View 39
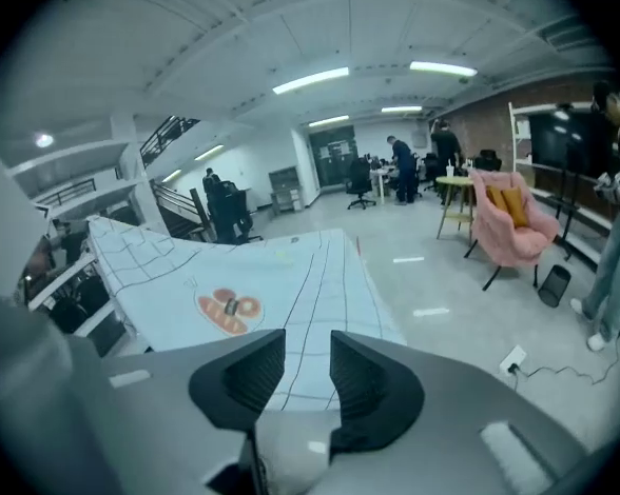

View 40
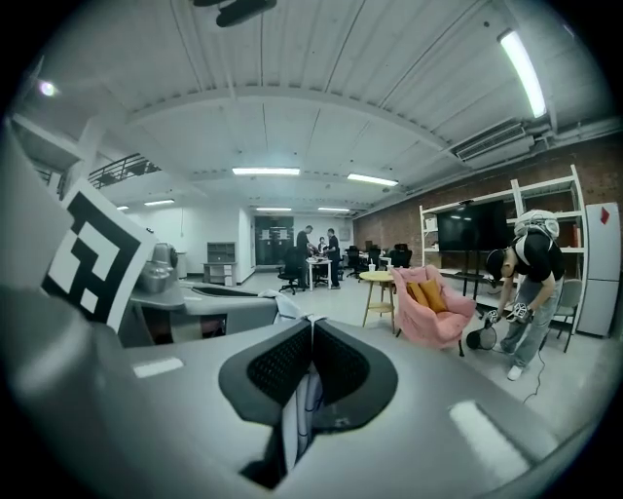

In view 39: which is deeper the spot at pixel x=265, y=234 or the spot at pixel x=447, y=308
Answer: the spot at pixel x=265, y=234
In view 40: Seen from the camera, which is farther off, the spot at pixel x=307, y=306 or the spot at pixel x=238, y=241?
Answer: the spot at pixel x=238, y=241
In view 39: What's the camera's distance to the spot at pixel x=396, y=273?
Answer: 1.32 m
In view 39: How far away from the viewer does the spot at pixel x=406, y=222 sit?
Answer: 2.21 m
